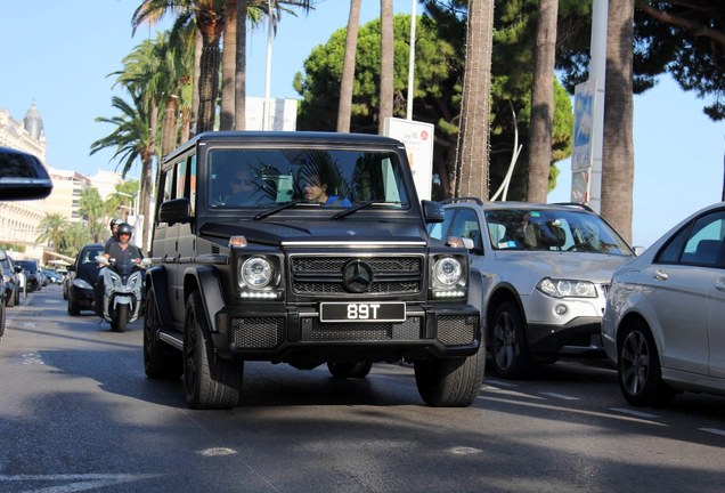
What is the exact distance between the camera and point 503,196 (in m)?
53.4

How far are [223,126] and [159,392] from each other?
2691 centimetres

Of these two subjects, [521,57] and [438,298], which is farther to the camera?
[521,57]

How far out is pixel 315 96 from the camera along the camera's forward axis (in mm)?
51531

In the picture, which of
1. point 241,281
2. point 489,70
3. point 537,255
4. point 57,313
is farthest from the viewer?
point 57,313

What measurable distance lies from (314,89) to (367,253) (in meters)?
43.9

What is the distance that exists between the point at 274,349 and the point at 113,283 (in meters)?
11.8

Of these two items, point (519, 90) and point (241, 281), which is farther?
point (519, 90)

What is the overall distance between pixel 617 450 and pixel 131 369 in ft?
21.4

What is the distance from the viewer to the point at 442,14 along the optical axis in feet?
114

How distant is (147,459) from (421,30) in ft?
141

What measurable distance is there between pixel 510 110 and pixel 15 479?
147ft

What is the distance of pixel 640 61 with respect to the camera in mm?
29094

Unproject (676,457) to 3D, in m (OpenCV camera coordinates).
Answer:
(1.91, 1.28, 7.39)

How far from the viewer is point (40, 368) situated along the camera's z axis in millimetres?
12664

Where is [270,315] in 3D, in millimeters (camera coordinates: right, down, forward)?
(-632, 475, 8367)

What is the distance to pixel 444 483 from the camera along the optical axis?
6.29m

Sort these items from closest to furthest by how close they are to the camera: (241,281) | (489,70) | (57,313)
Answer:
1. (241,281)
2. (489,70)
3. (57,313)

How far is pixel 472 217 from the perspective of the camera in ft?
44.8

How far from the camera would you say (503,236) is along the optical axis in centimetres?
1318

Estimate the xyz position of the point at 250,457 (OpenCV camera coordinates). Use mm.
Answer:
(-652, 1221, 7051)

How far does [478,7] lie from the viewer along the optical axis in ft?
68.8

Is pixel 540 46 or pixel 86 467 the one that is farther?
pixel 540 46
